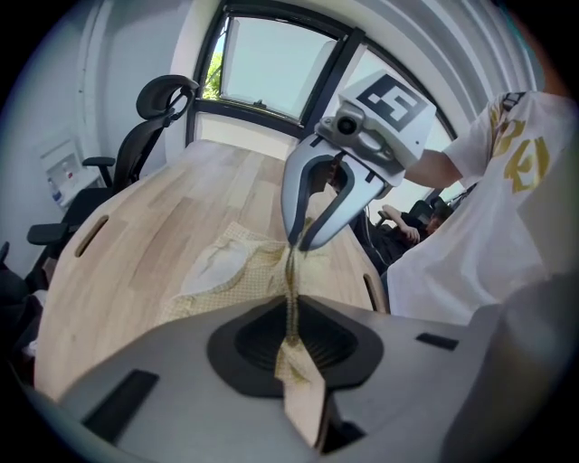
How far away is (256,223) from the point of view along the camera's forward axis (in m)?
0.318

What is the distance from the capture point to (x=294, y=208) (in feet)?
0.398

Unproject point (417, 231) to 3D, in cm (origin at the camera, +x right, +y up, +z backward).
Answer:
(83.9, -1.0, -70.6)

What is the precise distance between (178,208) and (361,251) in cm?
51.5

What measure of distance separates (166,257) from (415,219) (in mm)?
1448

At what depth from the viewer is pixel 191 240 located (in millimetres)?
226

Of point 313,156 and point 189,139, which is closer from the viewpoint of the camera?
point 313,156

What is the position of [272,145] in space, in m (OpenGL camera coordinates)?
(-0.140, 0.683, -0.979)

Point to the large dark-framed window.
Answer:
(272, 68)

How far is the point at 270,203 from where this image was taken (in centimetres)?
39.5

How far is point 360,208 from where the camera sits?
0.115m

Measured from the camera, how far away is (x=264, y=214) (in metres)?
0.350

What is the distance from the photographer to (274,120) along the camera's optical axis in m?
0.815

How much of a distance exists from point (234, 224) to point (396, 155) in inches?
11.24

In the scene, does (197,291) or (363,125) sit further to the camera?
(197,291)

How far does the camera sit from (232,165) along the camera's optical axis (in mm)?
478

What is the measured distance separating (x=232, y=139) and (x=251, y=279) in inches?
45.46

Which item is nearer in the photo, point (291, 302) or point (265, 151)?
point (291, 302)
